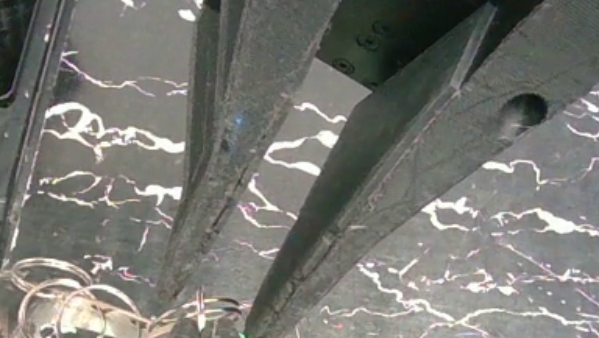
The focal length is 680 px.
The estimated depth of point (46, 153) from the camera is 0.401 m.
Measured point to point, point (158, 270) and point (554, 190) are 0.280 m apart.
Point (273, 178) is farther from the camera than point (357, 173) by 0.284 m.
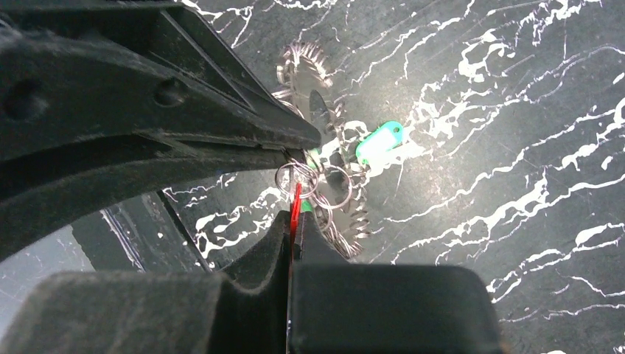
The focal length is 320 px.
The estimated depth of point (16, 53) from the camera is 0.049 m.
Measured point to point, point (249, 283) and point (517, 73) are 0.296 m apart.
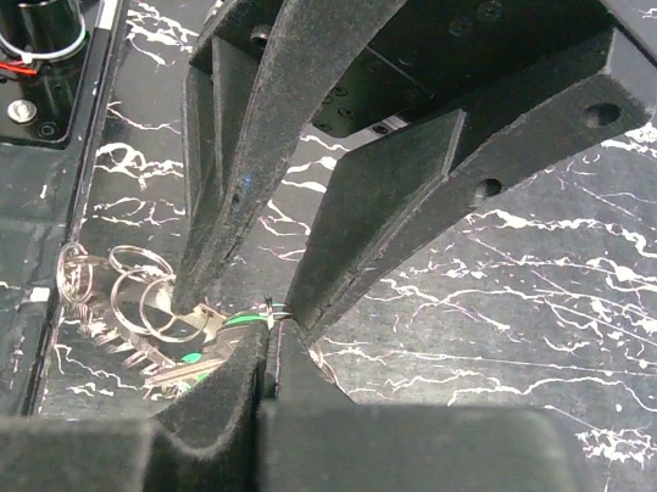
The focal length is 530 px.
The estimated depth of point (355, 89) from the camera is 0.161 m.
Measured point to point, point (355, 89) and point (152, 31) are 0.362 m apart.
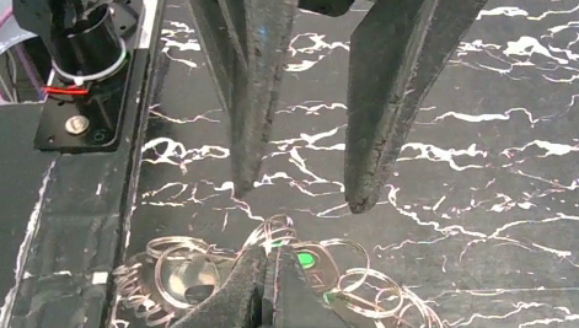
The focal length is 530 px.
The estimated depth of point (368, 75) from the camera is 0.175 m.
Measured point to point, point (258, 291) and point (368, 75) are 0.093 m apart.
